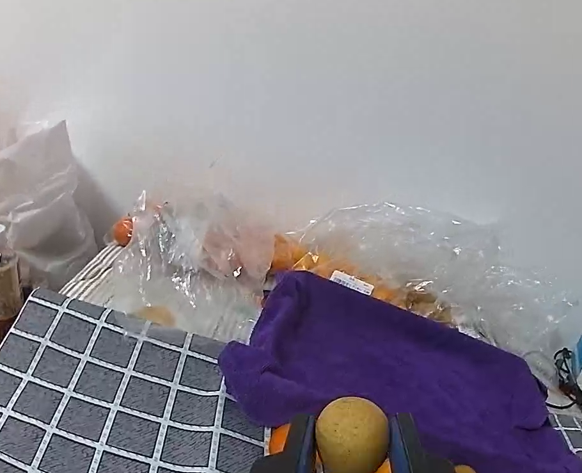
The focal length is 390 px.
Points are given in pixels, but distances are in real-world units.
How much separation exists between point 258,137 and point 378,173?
0.599 feet

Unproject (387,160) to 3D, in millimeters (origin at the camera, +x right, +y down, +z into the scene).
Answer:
(137, -114, 560)

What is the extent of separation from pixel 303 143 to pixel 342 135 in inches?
2.23

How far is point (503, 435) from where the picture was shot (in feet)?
1.112

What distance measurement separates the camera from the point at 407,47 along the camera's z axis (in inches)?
19.86

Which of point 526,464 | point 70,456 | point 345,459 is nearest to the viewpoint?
point 345,459

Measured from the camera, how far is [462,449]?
27.7cm

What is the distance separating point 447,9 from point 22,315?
25.01 inches

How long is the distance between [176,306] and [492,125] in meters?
0.497

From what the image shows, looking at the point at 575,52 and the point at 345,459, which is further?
the point at 575,52

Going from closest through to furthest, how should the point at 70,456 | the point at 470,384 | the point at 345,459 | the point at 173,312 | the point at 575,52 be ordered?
the point at 345,459 → the point at 70,456 → the point at 173,312 → the point at 470,384 → the point at 575,52

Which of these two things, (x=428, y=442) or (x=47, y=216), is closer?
(x=428, y=442)

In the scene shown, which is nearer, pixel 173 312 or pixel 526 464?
pixel 526 464

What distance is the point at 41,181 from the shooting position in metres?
0.453

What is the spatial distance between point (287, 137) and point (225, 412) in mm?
396

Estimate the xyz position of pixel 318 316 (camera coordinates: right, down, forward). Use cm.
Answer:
(3.2, 9.3, 45.3)

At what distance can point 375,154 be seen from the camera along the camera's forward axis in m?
0.559

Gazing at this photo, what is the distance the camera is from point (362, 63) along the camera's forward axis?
1.704 feet

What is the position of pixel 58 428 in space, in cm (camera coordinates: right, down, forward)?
(-17.8, 12.5, 22.7)

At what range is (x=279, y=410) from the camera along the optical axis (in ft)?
0.941

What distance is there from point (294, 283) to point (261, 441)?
185 mm

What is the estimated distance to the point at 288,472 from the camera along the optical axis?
0.077m

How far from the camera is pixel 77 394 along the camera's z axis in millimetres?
262
